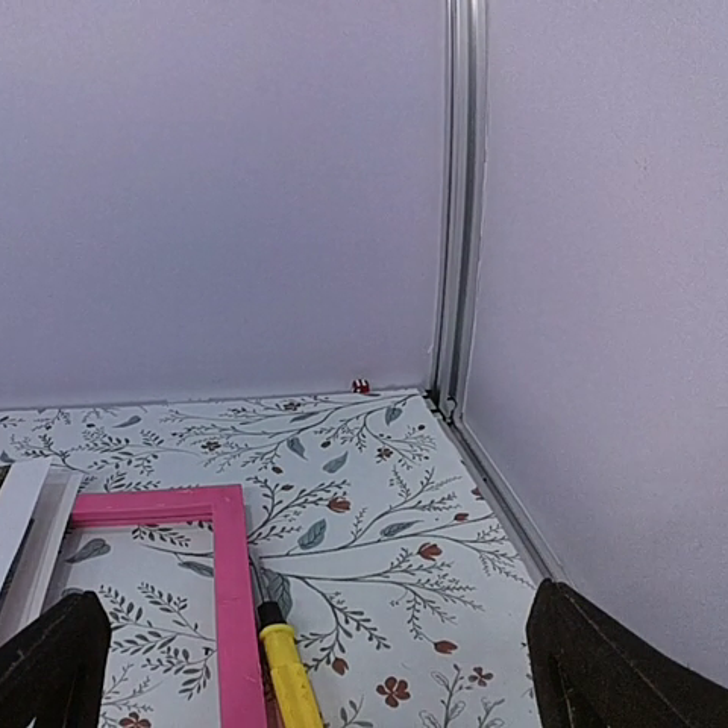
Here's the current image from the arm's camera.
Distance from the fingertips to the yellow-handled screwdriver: 149 mm.
